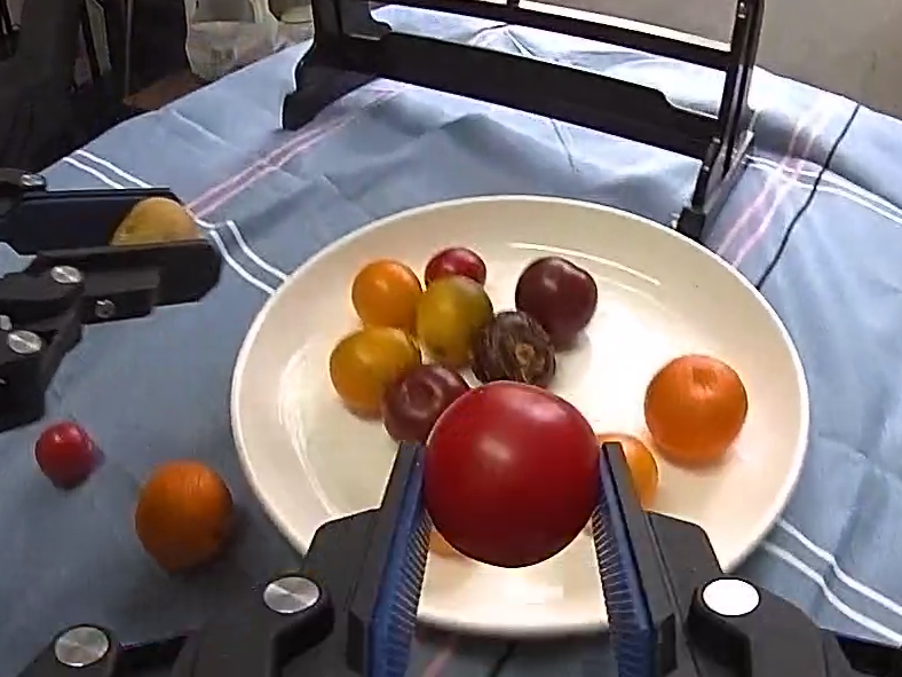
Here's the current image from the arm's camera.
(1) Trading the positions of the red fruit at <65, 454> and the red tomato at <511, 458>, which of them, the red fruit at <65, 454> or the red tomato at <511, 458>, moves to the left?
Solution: the red tomato
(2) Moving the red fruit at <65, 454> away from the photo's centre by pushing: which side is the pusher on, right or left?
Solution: right
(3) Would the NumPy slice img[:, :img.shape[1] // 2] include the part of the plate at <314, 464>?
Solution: yes
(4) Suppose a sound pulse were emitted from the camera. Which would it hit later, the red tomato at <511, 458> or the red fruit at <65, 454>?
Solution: the red fruit
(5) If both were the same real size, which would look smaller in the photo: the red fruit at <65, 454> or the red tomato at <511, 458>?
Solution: the red fruit
